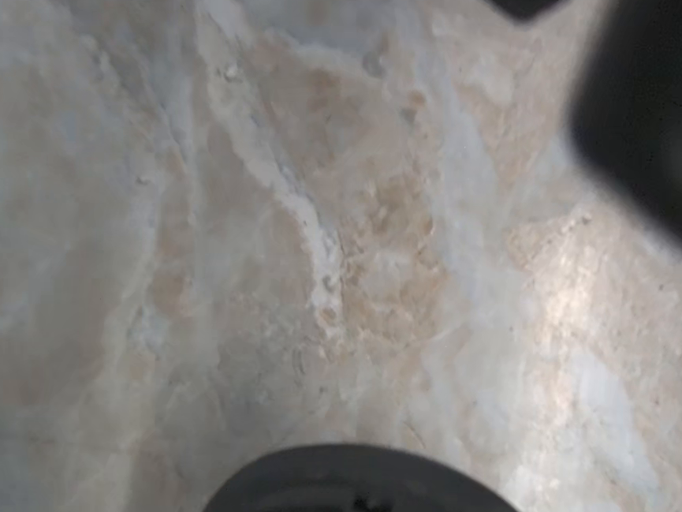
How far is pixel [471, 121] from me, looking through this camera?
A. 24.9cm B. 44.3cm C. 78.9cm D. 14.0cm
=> D
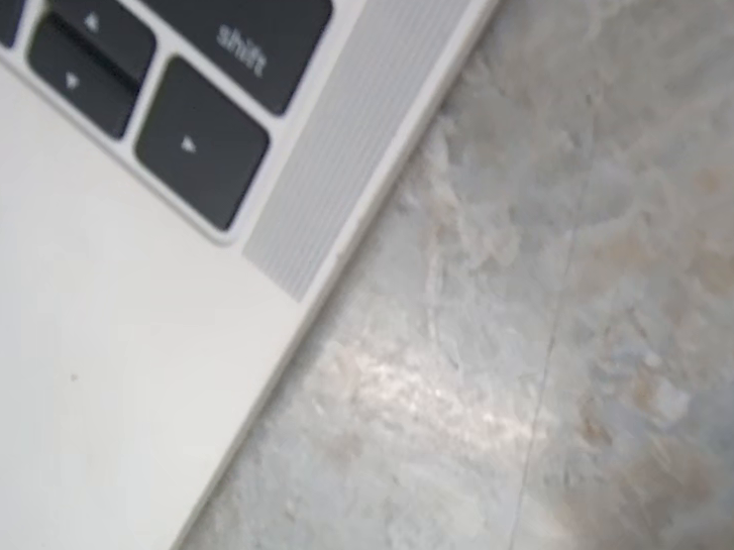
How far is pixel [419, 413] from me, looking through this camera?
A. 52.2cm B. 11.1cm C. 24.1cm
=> B
